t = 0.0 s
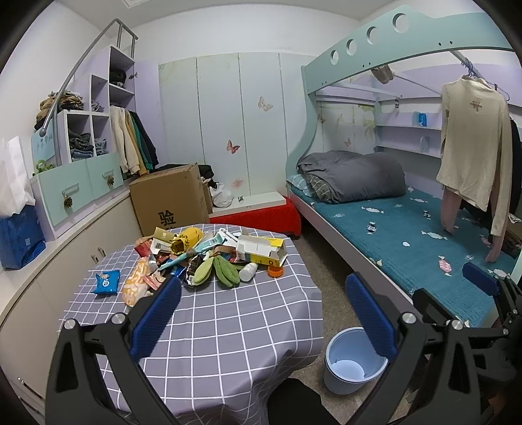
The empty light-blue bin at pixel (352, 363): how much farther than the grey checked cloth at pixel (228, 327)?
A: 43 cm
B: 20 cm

A: 43 cm

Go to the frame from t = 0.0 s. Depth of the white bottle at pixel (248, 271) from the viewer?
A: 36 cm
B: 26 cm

A: 36 cm

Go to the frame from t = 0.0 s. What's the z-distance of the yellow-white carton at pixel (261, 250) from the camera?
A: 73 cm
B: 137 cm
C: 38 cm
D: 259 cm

C: 38 cm

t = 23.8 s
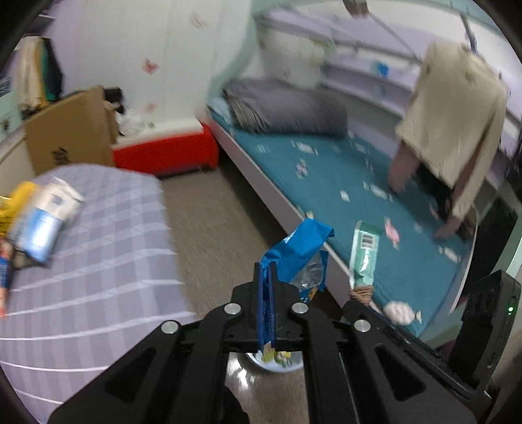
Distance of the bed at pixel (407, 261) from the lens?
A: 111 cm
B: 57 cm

B: 57 cm

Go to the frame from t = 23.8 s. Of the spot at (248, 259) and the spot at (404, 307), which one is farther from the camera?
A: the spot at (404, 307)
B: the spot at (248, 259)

B: the spot at (248, 259)

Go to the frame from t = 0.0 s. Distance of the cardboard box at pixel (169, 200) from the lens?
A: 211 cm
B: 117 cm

B: 117 cm

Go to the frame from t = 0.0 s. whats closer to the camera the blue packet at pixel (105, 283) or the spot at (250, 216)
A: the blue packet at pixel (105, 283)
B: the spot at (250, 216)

A: the blue packet at pixel (105, 283)

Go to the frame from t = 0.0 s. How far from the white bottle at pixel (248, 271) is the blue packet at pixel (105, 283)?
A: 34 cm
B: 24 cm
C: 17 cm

A: 34 cm

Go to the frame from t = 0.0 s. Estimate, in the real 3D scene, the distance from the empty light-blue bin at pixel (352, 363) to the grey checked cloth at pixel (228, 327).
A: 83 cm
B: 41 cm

A: 83 cm

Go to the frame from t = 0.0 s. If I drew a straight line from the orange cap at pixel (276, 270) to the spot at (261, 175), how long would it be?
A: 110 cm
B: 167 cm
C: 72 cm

B: 167 cm

